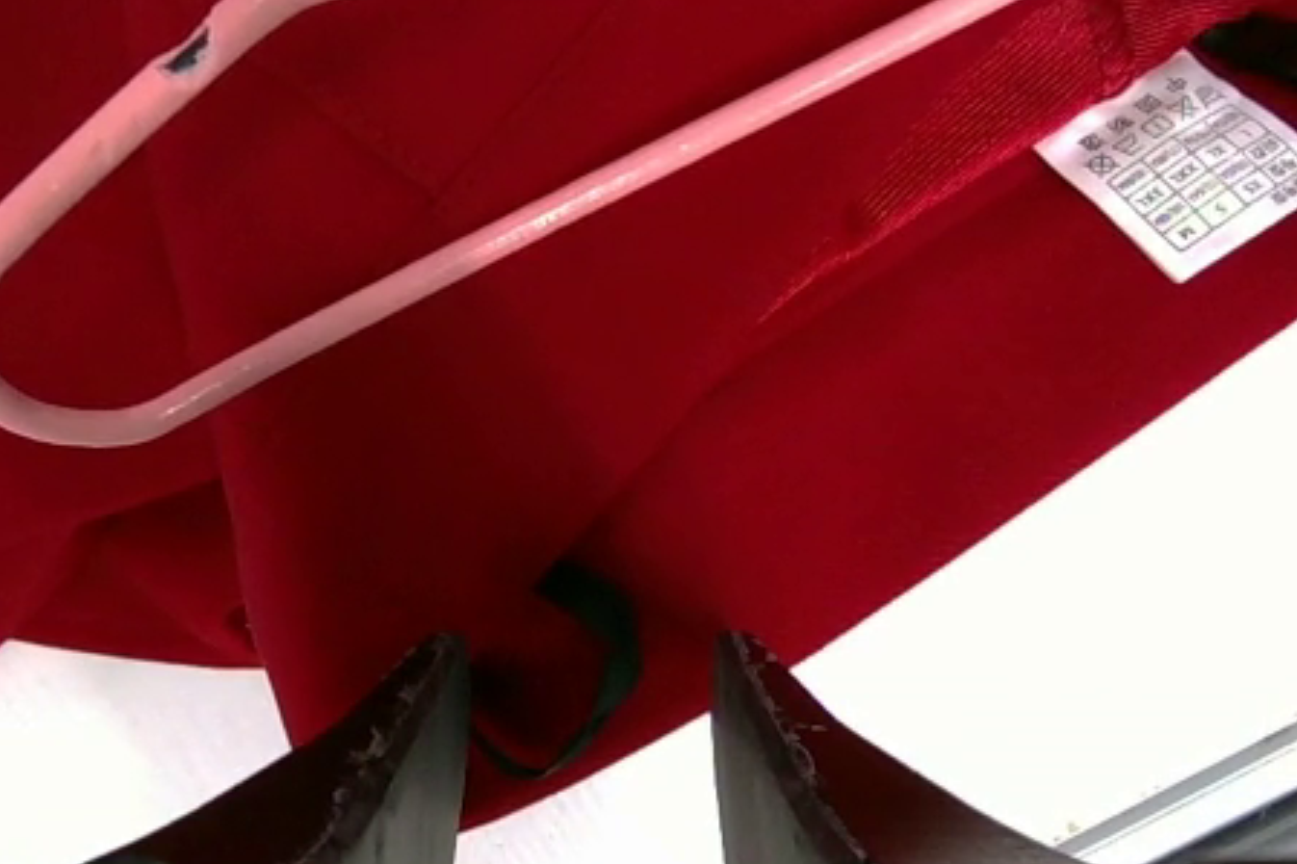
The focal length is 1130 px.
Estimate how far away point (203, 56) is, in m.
0.100
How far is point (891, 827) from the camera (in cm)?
8.3
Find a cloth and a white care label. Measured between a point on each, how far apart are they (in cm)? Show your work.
Cloth: pixel (761, 391), depth ≈ 16.5 cm
White care label: pixel (1191, 169), depth ≈ 16.2 cm
Difference across the image ≈ 7.0 cm
Depth difference = 16.5 − 16.2 = 0.3 cm
Straight-line distance = √(difference across the image² + depth difference²) = √(7.0² + 0.3²) = 7.0 cm
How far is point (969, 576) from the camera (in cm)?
21.4
